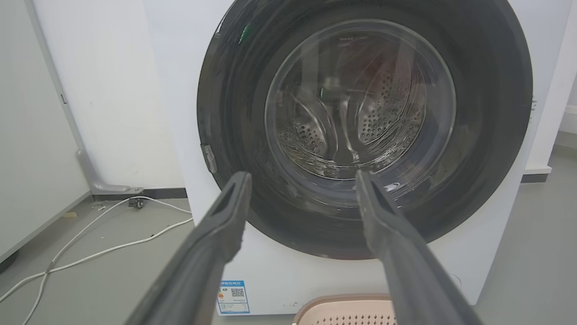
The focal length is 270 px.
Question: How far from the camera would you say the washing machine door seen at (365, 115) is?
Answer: Looking through the camera, the washing machine door seen at (365, 115) is about 470 millimeters away.

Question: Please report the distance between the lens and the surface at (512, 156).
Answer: The surface at (512, 156) lies at roughly 387 millimeters from the camera.

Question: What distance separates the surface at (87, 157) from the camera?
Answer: The distance between the lens and the surface at (87, 157) is 1156 millimeters.

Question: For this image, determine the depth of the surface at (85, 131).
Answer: The camera sees the surface at (85, 131) at a depth of 1114 millimeters.

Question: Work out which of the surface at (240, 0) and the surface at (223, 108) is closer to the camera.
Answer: Of the surface at (223, 108) and the surface at (240, 0), the one nearer the lens is the surface at (240, 0).

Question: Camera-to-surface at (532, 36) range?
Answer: The surface at (532, 36) lies at roughly 354 millimeters from the camera.

